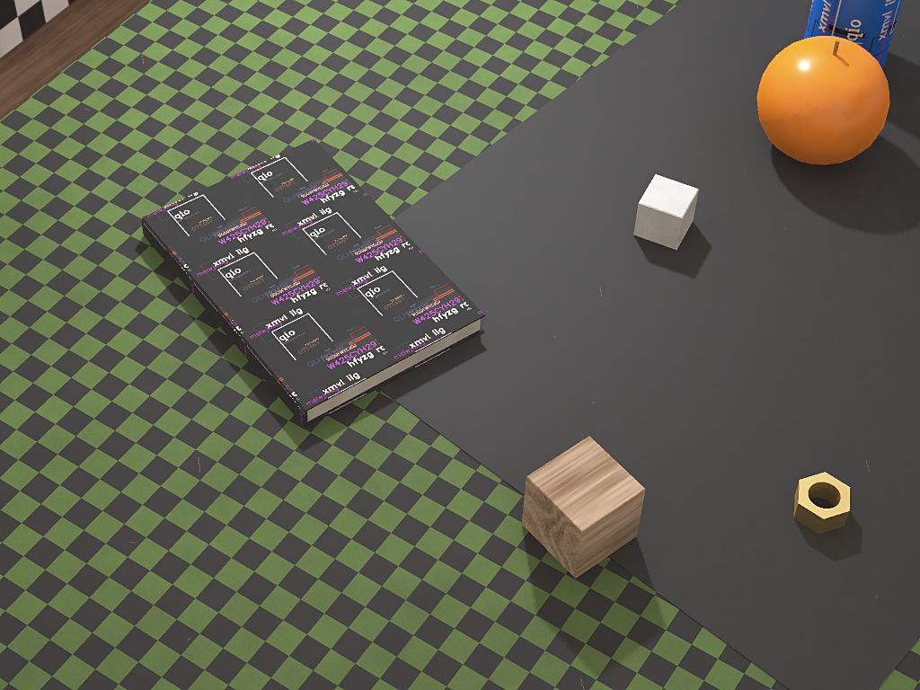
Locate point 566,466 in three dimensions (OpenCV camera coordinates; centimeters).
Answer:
(5.2, 5.9, 84.7)

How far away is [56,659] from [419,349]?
0.249 meters

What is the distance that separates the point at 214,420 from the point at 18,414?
103 mm

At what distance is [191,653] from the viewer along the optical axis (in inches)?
32.31

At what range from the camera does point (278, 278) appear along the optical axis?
0.959 m

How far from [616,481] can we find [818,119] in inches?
11.23

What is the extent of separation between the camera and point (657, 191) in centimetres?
99.4

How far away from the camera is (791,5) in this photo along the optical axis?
45.31 inches

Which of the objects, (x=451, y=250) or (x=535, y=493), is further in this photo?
(x=451, y=250)

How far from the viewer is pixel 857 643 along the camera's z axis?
83.4 centimetres

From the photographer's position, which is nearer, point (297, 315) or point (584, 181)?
point (297, 315)

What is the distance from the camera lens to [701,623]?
839mm

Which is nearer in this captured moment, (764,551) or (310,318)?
(764,551)

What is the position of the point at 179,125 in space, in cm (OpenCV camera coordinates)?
(-17.1, -13.4, 105.9)

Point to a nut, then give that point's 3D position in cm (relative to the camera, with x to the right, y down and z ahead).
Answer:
(826, 491), at (18.7, 7.5, 88.5)

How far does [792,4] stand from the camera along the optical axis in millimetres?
1152

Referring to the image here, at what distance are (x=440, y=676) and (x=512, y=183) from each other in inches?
13.20

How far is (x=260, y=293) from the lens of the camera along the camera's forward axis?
0.951m
